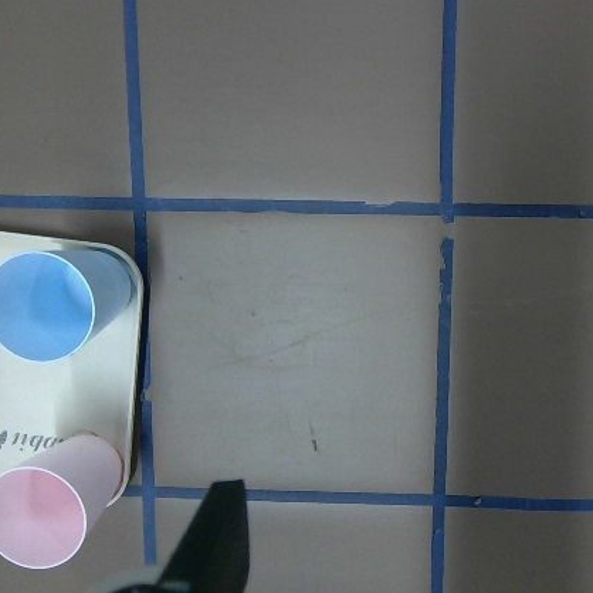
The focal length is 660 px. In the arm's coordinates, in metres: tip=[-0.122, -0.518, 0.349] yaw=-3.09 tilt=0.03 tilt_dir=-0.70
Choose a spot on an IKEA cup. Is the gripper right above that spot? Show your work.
IKEA cup: at (47, 301)
Going straight down, the gripper lands at: (423, 286)
Gap right in the picture ≈ -0.284 m
Gap up in the picture ≈ -0.001 m
Picture right, in the arm's axes = (cos(yaw), sin(yaw)) = (cos(-3.09), sin(-3.09)) = (-0.999, -0.052)
Picture up, in the arm's axes = (-sin(yaw), cos(yaw)) = (0.052, -0.999)
Move = gap right × picture right + gap up × picture up = -0.284 × (-0.999, -0.052) + (-0.001) × (0.052, -0.999) = (0.284, 0.016) m
Target = tip + move = (-0.122, -0.518) + (0.284, 0.016) = (0.162, -0.502) m
Distance to move = √(0.284² + 0.016²) = 0.284 m
Lined up (within 0.02 m)? 0.284 ≥ 0.02, so no
